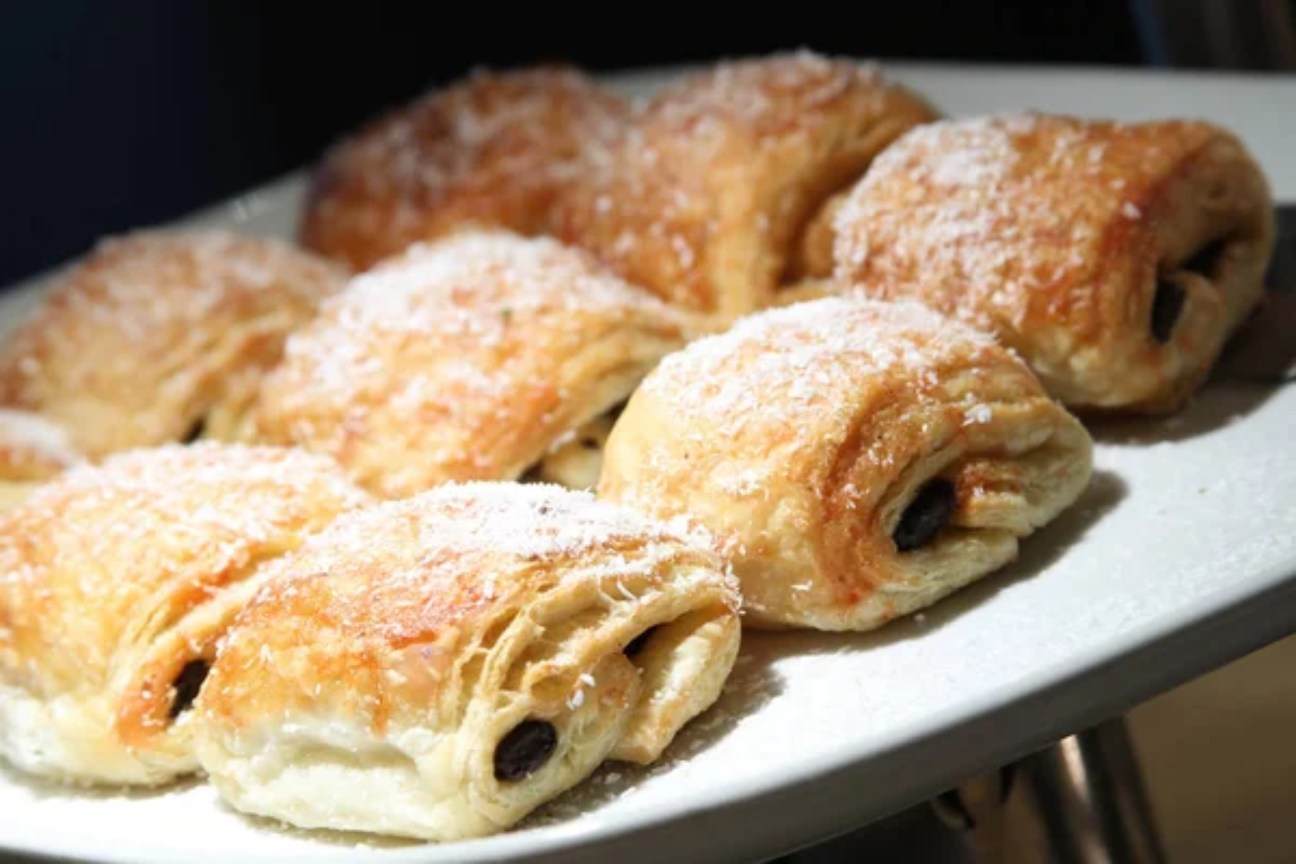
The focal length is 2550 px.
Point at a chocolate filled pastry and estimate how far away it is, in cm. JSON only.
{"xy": [465, 659], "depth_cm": 35.5}
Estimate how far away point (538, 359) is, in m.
0.442
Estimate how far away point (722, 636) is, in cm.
37.3
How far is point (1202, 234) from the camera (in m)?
0.442
